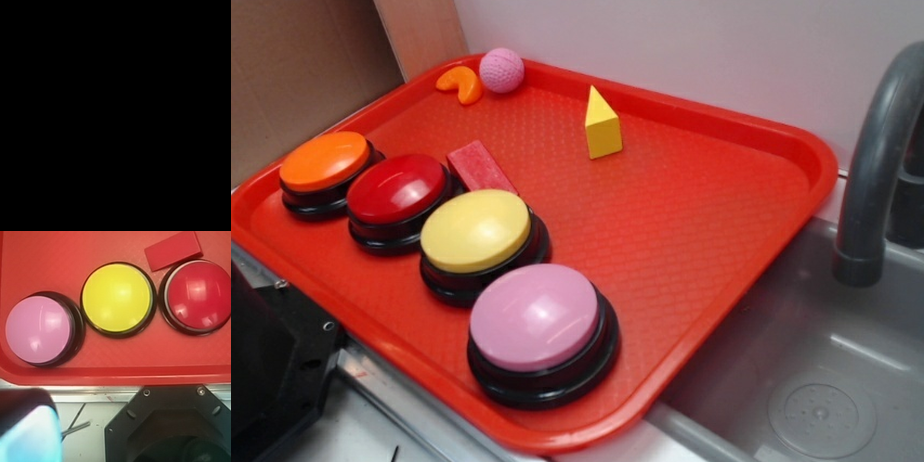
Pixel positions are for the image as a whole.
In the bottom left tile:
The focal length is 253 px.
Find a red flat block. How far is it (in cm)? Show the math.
Position in the image: (173, 250)
Edges: (146, 258), (198, 241)
Size in pixels = √((198 - 146)² + (258 - 241)²) = 55 px
Real size ≈ 6.3 cm
Distance from the camera = focal length · real size / size in pixels = 253 · 6.3 / 55 = 29.0 cm
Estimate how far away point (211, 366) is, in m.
0.292
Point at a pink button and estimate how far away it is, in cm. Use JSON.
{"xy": [40, 328], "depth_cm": 25.5}
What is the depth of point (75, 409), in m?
0.287
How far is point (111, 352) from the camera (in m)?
0.292
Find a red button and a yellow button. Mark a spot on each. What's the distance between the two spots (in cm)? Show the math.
Red button: pixel (200, 294), depth ≈ 26.5 cm
Yellow button: pixel (117, 299), depth ≈ 26.2 cm
Difference in the image plane ≈ 8.6 cm
Depth difference = 26.5 - 26.2 = 0.3 cm
Straight-line distance = √(difference in the image plane² + depth difference²) = √(8.6² + 0.3²) = 8.6 cm
